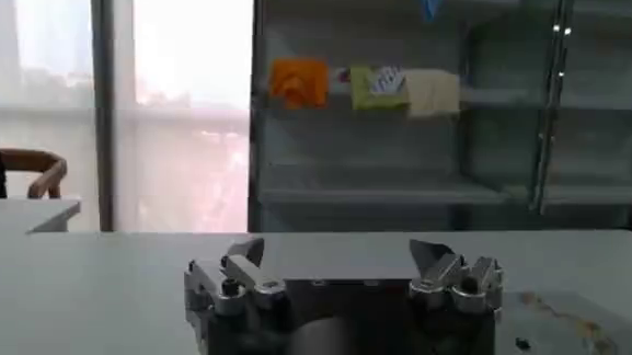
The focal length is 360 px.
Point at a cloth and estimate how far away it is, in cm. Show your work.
Pixel: (299, 76)
Opposite edges: (271, 83), (328, 83)
Span in pixels = 328 − 271 = 57 px
Real span ≈ 18.0 cm
Depth = focal length × real span ÷ span in pixels = 360 × 18.0 ÷ 57 = 113.7 cm
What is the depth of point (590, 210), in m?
1.786
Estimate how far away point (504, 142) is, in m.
1.358
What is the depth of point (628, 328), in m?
0.416
